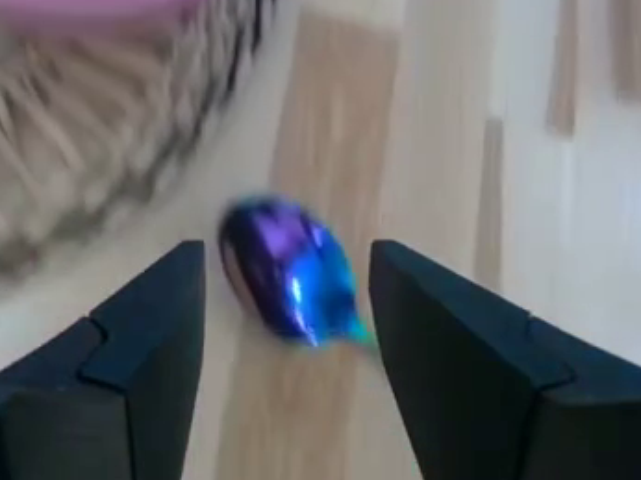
[INFO] the iridescent spoon at (284, 260) range from camera (inches): 8.0
[INFO] the iridescent spoon at (284, 260) measured width (inches): 1.7
